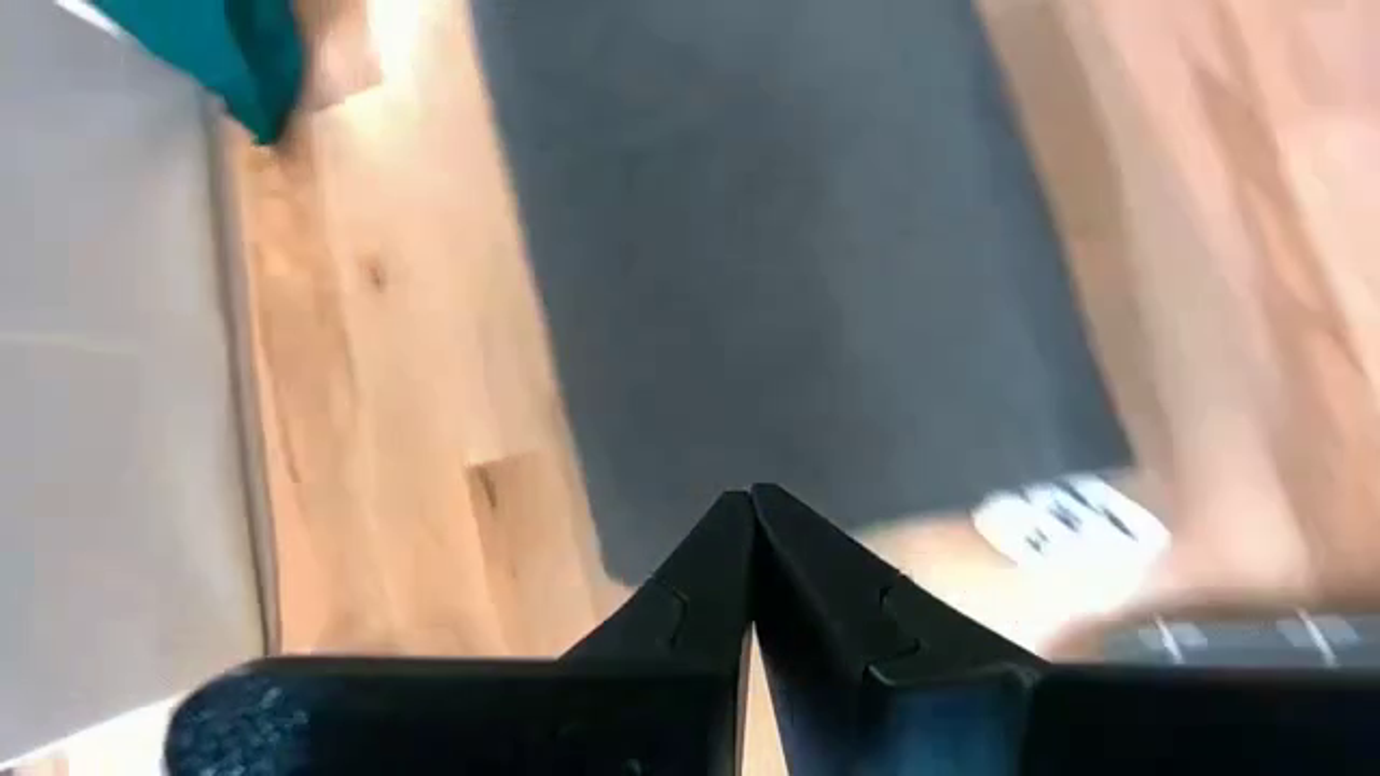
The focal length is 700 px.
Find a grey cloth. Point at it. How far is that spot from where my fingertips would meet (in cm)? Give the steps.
Where the fingertips would meet: pixel (760, 516), depth: about 11.0 cm
Grey cloth: pixel (792, 244), depth: about 25.6 cm
Forward = object depth - fingertip depth = 25.6 - 11.0 = 14.6 cm
Right of the fingertips: about 2.5 cm
Down from the fingertips: about -7.4 cm
Distance = sqrt(forward^2 + right^2 + down^2) = sqrt(14.6^2 + 2.5^2 + (-7.4)^2) = 16.6 cm
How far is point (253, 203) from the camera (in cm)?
33.0
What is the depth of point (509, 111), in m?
0.292
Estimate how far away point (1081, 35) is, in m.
0.231
